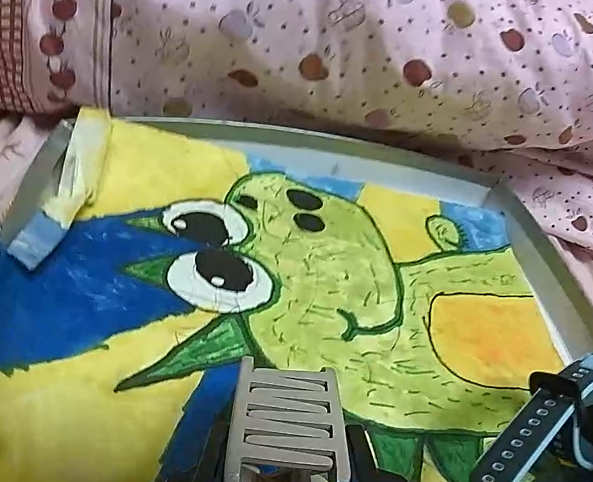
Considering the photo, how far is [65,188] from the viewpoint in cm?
21.6

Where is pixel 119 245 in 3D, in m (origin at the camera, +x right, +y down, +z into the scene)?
(-0.094, 0.000, 0.215)

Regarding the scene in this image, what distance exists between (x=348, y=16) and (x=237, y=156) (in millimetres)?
119

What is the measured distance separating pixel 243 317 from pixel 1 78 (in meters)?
0.26

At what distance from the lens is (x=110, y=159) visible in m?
0.24

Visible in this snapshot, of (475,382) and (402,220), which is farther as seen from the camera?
(402,220)

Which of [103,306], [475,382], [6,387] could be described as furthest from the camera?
[475,382]

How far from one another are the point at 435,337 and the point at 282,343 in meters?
0.09

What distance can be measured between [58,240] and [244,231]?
4.13 inches

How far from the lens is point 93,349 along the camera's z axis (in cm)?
16.5

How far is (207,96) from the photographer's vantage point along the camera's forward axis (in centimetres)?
27.0

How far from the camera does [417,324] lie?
9.10 inches

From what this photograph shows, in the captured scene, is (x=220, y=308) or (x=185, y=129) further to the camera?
(x=185, y=129)

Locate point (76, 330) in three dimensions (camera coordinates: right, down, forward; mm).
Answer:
(-98, 36, 169)

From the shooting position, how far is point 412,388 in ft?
0.65

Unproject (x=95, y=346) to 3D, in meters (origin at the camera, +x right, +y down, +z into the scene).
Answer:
(-0.088, 0.043, 0.167)

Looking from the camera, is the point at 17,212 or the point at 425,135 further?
the point at 425,135

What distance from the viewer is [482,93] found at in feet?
0.84

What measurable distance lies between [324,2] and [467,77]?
0.329ft

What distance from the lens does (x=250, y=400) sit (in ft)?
0.36

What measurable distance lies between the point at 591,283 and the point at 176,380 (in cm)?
38.0

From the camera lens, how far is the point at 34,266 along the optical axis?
16.5 centimetres

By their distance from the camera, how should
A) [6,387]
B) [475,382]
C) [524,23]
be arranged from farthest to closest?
[524,23] → [475,382] → [6,387]
